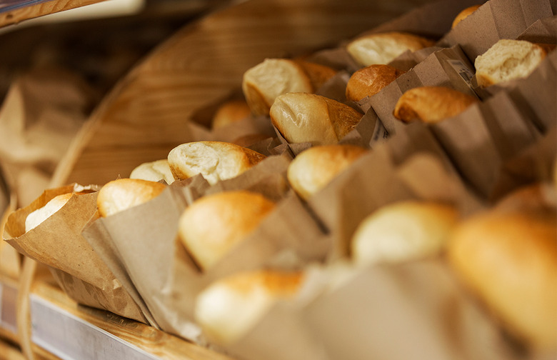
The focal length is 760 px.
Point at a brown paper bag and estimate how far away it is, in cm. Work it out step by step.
Location: (71, 252)
Opposite edges: (31, 203), (140, 321)
Apparent size = √((140 - 31)² + (321 - 203)²) = 161 px
Physical size ≈ 18.7 cm
Depth = focal length · physical size / apparent size = 760 · 18.7 / 161 = 88.3 cm
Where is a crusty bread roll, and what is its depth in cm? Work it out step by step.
Location: (241, 301)
Opposite edges: (198, 324), (301, 273)
Apparent size = √((301 - 198)² + (324 - 273)²) = 115 px
Physical size ≈ 9.5 cm
Depth = focal length · physical size / apparent size = 760 · 9.5 / 115 = 62.8 cm
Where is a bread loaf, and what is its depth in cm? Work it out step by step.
Location: (403, 232)
Opposite edges: (351, 248), (457, 216)
Apparent size = √((457 - 351)² + (248 - 216)²) = 111 px
Physical size ≈ 9.0 cm
Depth = focal length · physical size / apparent size = 760 · 9.0 / 111 = 61.6 cm
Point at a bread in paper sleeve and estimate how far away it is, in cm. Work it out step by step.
Location: (312, 118)
Opposite edges: (270, 113), (357, 123)
Apparent size = √((357 - 270)² + (123 - 113)²) = 88 px
Physical size ≈ 10.5 cm
Depth = focal length · physical size / apparent size = 760 · 10.5 / 88 = 90.7 cm
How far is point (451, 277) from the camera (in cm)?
58.1
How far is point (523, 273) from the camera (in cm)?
56.2
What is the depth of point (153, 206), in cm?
77.6
